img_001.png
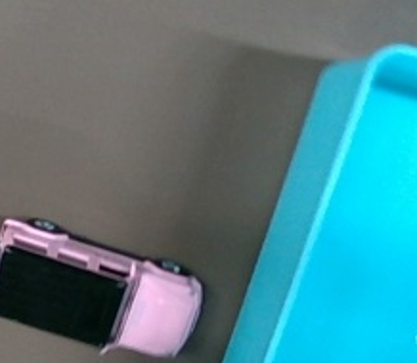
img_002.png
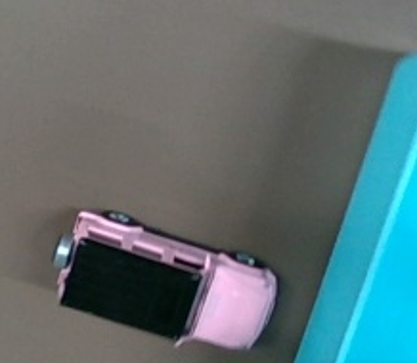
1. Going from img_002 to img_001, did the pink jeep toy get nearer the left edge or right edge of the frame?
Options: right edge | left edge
left edge
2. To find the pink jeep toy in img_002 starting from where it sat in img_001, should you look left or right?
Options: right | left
right
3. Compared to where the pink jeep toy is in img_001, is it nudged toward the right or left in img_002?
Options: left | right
right
